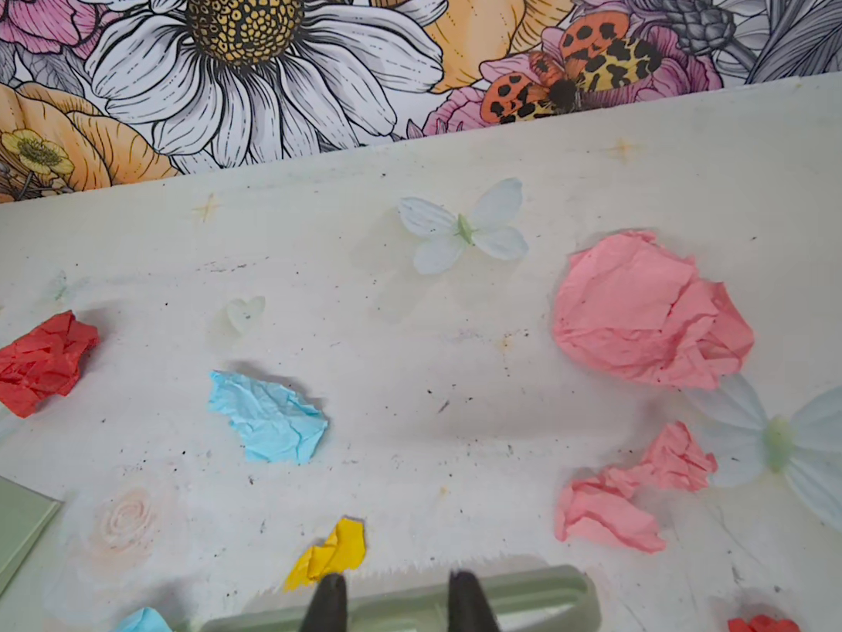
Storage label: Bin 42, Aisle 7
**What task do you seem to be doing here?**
Picking up crumpled paper scraps

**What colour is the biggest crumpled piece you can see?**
The biggest crumpled piece is pink.

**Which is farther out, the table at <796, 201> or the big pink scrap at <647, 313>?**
table

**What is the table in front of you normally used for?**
It is normally used for putting things on or working at.

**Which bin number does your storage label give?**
Bin 42

